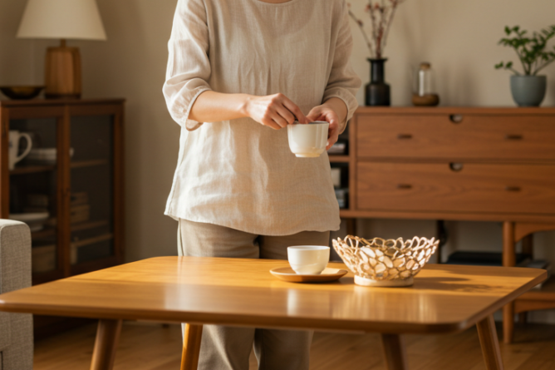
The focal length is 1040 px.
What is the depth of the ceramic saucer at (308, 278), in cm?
159.1
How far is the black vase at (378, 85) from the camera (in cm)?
388.3
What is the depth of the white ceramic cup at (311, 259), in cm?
159.6
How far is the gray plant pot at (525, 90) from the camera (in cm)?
371.1
